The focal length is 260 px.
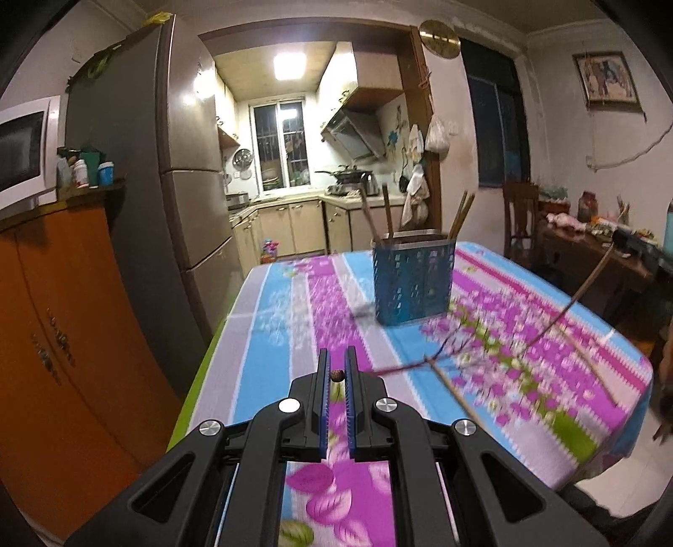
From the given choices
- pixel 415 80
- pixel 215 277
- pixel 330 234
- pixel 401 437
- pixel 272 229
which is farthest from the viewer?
pixel 272 229

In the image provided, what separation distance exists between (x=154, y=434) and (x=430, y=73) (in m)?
2.427

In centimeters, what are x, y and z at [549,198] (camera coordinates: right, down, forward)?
(180.1, -74.0, 152.9)

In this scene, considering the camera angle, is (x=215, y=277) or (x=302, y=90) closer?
(x=215, y=277)

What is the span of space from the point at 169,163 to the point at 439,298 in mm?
877

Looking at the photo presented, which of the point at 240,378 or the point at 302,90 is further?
the point at 302,90

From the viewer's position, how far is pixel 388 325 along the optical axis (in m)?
0.444

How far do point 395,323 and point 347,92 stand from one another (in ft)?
6.642

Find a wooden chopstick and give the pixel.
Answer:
(336,375)

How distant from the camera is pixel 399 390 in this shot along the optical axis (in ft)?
1.008

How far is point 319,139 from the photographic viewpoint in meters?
3.251

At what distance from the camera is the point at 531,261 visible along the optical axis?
61.87 inches

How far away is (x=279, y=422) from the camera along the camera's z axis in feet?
0.228

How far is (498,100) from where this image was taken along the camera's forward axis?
1434 mm

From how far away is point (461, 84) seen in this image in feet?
4.173

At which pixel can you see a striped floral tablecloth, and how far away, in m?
[295,320], 0.494 m

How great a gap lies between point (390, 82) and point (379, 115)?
0.656 metres

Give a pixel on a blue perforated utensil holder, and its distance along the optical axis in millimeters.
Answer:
[412,282], 411 millimeters

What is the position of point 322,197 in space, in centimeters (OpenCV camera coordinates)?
(-14.4, -97.6, 271.0)

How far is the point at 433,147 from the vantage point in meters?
1.385

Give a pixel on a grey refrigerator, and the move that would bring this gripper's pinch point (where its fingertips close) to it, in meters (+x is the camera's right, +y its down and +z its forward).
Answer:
(185, 202), offset (-0.529, -0.332, 0.636)
